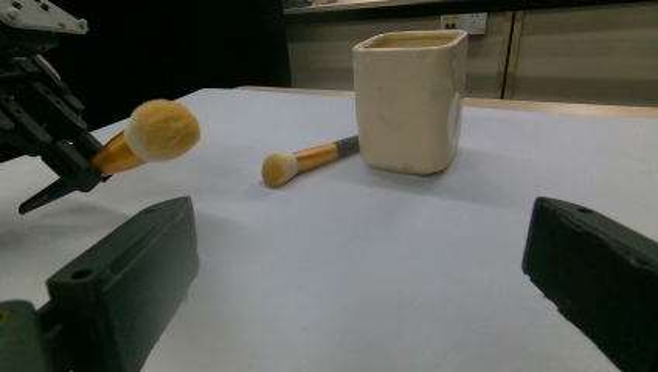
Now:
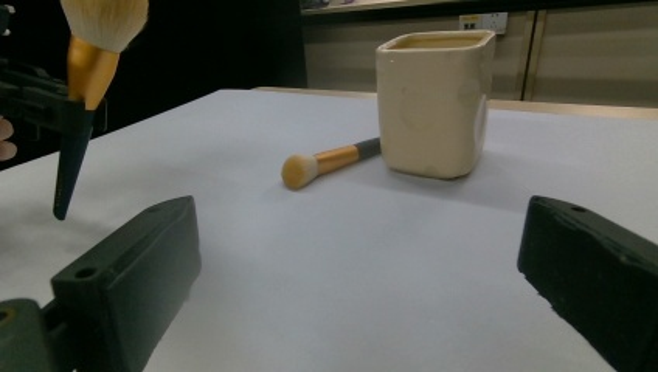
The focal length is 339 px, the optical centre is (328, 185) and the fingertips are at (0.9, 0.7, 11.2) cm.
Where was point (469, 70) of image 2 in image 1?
[441, 69]
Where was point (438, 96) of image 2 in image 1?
[412, 94]
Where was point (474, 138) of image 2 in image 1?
[448, 135]
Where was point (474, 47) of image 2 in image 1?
[445, 46]
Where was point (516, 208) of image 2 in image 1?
[493, 203]
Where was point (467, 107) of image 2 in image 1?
[441, 105]
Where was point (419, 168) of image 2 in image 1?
[397, 164]
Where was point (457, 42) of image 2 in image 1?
[430, 42]
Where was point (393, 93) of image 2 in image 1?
[369, 92]
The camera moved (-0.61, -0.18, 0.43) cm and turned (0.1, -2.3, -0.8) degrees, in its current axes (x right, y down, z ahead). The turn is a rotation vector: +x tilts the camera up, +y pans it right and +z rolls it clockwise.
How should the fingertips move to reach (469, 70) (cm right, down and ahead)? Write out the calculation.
In image 1: (441, 69)
Lens distortion: small
Corrected for the turn = (441, 69) rotated by (-0.1, 2.3, 0.8) degrees = (458, 70)
Shift in x = 458 - 469 = -11 px
Pixels from centre = 458 - 328 = 130 px
Depth = (focal length * move right - pixels from centre * move ahead) / shift = (339 * (-0.61) - 130 * 0.43) / (-11) = (-206.79 - 55.9) / (-11) = -262.69 / (-11) = 23.9 cm
Right of the camera = (x - centre x) * depth / focal length = (469 - 328) * 23.9 / 339 = 9.9 cm
Down from the camera = (y - centre y) * depth / focal length = (70 - 185) * 23.9 / 339 = -8.1 cm
Offset = (right, down, depth) - fingertips = (9.9, -8.1, 23.9) - (0.9, 0.7, 11.2) = (9.0, -8.8, 12.7) cm
Is that point where the fingertips would close? no
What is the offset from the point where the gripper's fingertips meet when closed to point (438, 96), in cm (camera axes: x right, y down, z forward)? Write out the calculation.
In image 1: (412, 94)
Lens distortion: small
Corrected for the turn = (412, 94) rotated by (-0.1, 2.3, 0.8) degrees = (428, 95)
Shift in x = 428 - 438 = -10 px
Pixels from centre = 428 - 328 = 100 px
Depth = (focal length * move right - pixels from centre * move ahead) / shift = (339 * (-0.61) - 100 * 0.43) / (-10) = (-206.79 - 43) / (-10) = -249.79 / (-10) = 25.0 cm
Right of the camera = (x - centre x) * depth / focal length = (438 - 328) * 25.0 / 339 = 8.1 cm
Down from the camera = (y - centre y) * depth / focal length = (96 - 185) * 25.0 / 339 = -6.6 cm
Offset = (right, down, depth) - fingertips = (8.1, -6.6, 25.0) - (0.9, 0.7, 11.2) = (7.2, -7.3, 13.8) cm
Is that point where the fingertips would close? no
